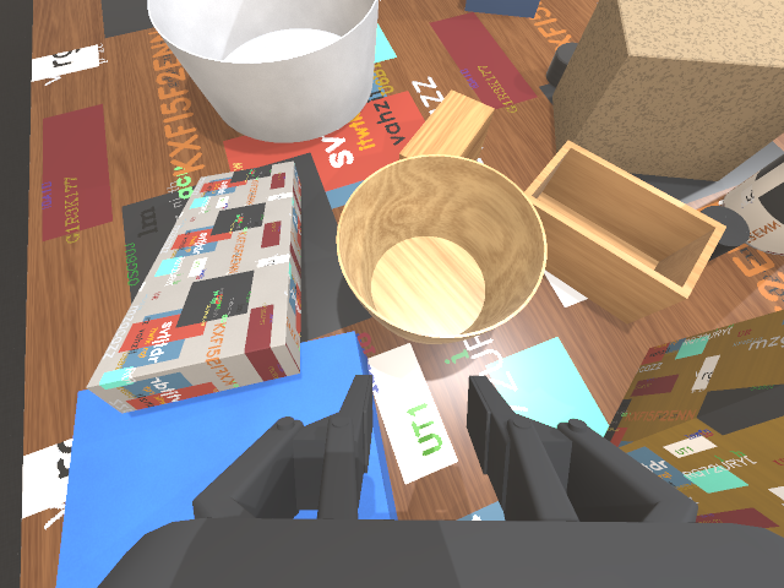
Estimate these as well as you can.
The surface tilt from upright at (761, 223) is 0°.
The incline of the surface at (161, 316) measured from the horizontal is 26°.
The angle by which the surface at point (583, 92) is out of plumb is 0°.
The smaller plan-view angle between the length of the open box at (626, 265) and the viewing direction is 50°.
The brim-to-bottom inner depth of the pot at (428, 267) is 71 millimeters.
